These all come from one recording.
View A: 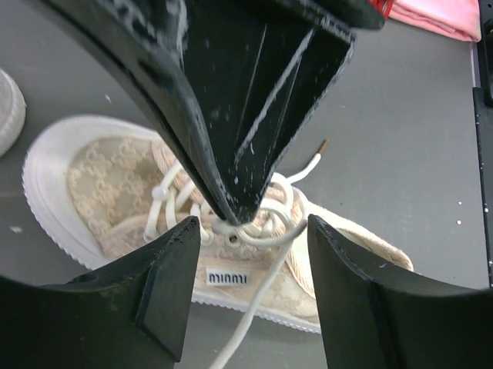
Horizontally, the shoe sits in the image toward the left.
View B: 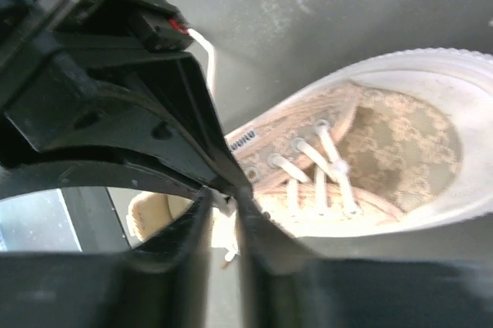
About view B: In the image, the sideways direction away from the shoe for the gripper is left.
